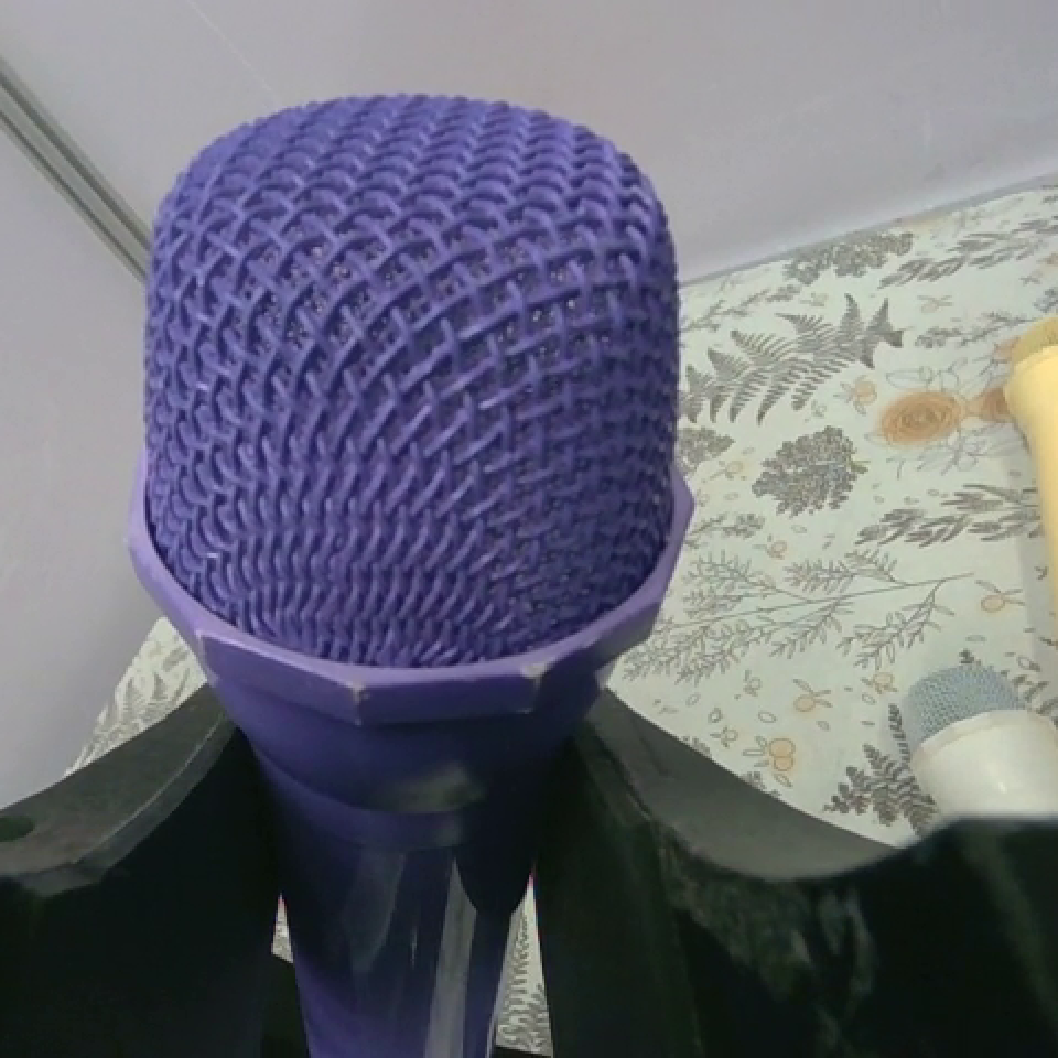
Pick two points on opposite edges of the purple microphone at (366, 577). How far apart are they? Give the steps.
Real size ≈ 4.3 cm
Opposite edges: (142, 577), (668, 577)
Size in pixels = 668 − 142 = 526 px
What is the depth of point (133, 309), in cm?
89.4
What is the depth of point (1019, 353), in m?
0.43
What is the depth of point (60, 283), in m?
0.84
